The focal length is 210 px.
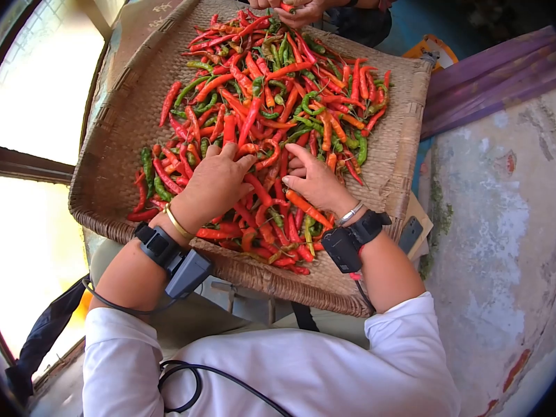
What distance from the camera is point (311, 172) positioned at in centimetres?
30.8

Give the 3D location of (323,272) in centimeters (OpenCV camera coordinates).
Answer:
(8.9, 12.7, 40.2)

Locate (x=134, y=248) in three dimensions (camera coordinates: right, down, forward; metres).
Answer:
(-0.167, 0.048, 0.206)

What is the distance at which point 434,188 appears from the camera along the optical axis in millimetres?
662

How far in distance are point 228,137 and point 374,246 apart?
0.939ft

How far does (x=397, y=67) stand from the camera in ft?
1.275

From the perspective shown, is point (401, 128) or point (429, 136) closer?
point (401, 128)

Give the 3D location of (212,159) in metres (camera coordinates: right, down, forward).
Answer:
(-0.091, -0.067, 0.283)

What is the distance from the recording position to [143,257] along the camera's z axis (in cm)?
20.5

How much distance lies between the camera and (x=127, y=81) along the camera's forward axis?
0.863ft

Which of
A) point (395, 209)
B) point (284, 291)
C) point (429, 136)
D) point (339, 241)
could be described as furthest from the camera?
point (429, 136)

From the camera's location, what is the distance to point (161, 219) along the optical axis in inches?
9.02

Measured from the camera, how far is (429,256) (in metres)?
0.712

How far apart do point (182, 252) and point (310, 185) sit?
19.5 centimetres

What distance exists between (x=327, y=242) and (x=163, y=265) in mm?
206

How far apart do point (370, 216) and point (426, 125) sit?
0.646 m

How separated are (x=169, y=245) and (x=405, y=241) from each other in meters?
0.690

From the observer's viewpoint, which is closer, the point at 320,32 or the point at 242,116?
the point at 242,116

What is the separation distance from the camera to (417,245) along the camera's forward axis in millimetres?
637

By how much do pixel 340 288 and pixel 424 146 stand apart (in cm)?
63.9

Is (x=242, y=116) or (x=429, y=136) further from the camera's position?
(x=429, y=136)

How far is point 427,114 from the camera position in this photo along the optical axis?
0.606m

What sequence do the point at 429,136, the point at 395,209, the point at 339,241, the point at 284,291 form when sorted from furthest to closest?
the point at 429,136, the point at 395,209, the point at 284,291, the point at 339,241
